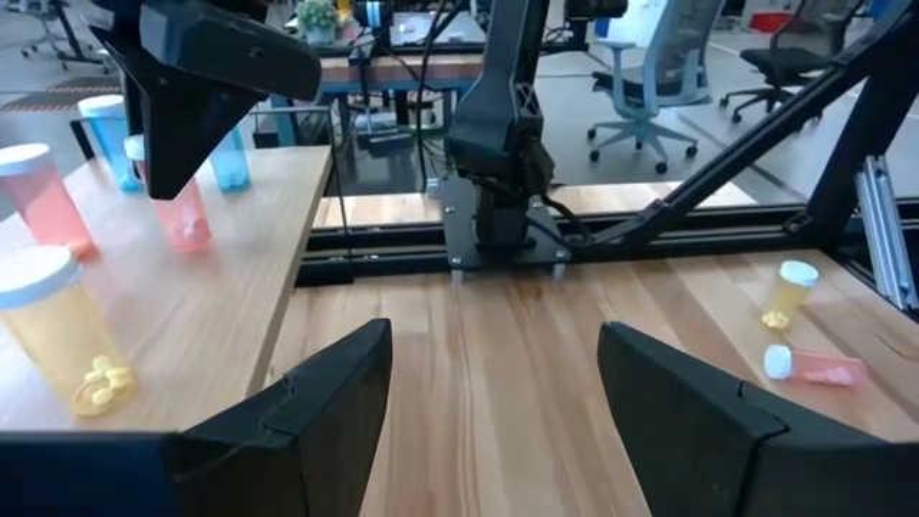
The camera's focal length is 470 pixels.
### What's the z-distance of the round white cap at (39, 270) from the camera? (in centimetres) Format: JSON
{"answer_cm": 14.5}

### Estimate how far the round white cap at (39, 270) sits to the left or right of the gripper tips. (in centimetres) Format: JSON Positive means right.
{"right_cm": -14.4}

